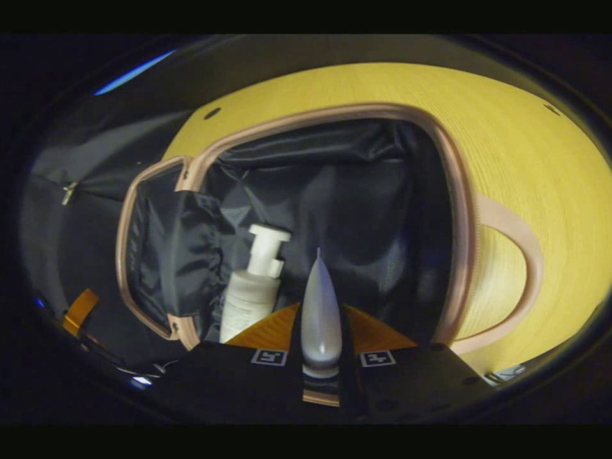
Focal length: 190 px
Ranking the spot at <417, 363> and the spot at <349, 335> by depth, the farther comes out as the spot at <349, 335>.
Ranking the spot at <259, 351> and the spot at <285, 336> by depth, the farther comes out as the spot at <285, 336>.
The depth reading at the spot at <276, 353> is 2.8 inches.
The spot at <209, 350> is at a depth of 2.5 inches.
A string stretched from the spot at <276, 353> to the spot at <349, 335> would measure 1.7 inches.
